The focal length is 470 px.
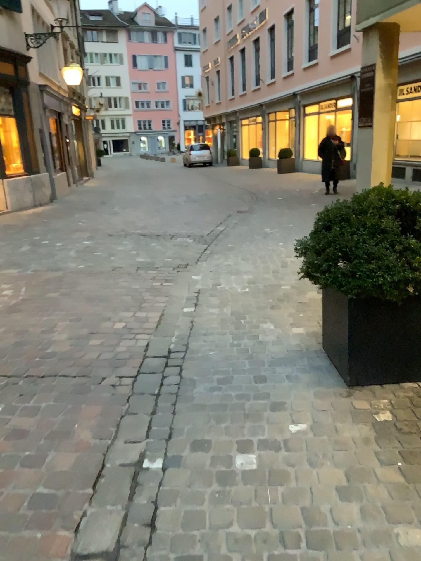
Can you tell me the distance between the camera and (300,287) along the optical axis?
4.21 m

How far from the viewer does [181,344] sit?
3207 millimetres

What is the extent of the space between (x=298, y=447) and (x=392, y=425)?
1.54 ft

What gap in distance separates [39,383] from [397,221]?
2137 millimetres

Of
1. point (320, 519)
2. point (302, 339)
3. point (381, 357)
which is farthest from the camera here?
point (302, 339)

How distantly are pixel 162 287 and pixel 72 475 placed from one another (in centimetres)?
262

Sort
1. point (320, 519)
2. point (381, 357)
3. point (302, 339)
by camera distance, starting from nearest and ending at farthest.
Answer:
point (320, 519) < point (381, 357) < point (302, 339)

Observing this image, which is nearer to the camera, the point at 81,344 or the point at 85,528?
the point at 85,528

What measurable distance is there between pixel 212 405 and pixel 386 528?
103 cm

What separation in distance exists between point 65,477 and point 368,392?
1.52 meters

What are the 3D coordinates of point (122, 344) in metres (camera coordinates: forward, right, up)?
(3.22, -0.60, -0.48)

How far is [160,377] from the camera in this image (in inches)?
109

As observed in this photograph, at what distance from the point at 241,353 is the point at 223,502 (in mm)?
1318

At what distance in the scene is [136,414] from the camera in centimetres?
238

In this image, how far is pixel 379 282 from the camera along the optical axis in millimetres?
2213

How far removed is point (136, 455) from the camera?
205 centimetres

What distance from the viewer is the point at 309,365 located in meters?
2.77

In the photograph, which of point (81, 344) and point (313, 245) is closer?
point (313, 245)

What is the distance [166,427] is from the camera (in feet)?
7.40

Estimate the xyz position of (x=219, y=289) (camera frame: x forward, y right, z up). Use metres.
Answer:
(4.32, 0.09, -0.14)

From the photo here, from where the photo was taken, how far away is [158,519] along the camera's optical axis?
5.58ft

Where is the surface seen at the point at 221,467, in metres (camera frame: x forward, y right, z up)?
(1.94, 0.05, -0.80)
